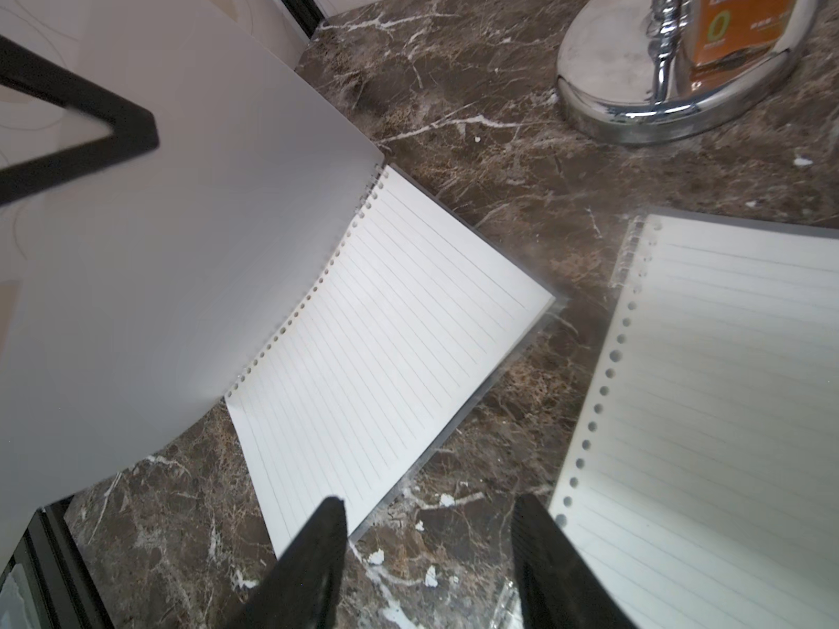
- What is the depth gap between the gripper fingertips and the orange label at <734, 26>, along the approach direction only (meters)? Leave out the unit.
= 0.167
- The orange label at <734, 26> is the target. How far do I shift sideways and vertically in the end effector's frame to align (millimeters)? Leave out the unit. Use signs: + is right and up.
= +160, +131
